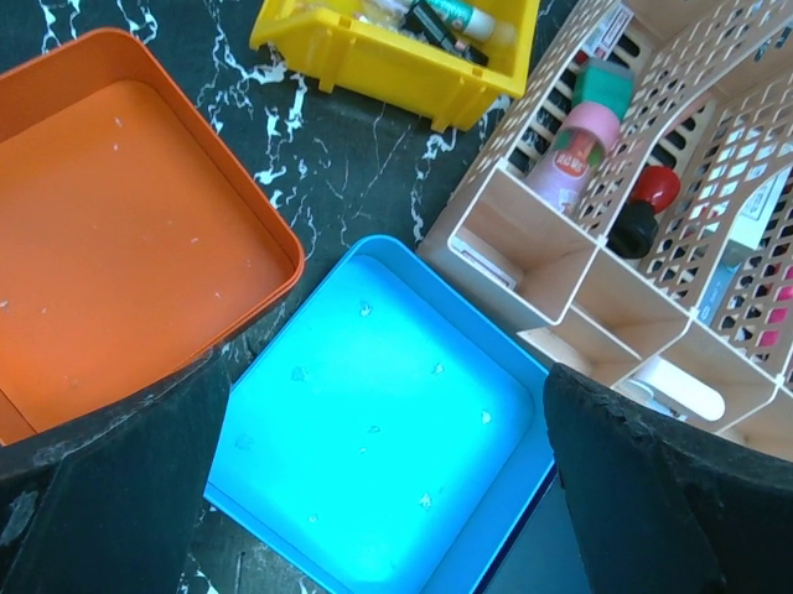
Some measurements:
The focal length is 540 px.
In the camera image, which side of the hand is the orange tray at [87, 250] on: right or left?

Left.

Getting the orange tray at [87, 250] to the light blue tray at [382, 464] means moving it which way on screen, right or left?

Right.

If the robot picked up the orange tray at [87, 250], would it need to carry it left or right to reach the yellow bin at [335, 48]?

Right.

